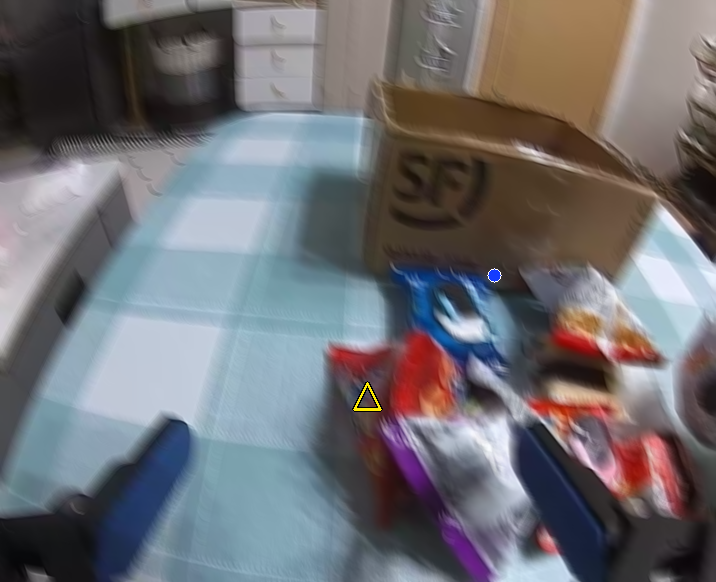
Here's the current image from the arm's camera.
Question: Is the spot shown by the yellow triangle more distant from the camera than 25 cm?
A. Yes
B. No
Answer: B.

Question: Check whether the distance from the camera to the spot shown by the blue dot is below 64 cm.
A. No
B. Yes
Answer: B.

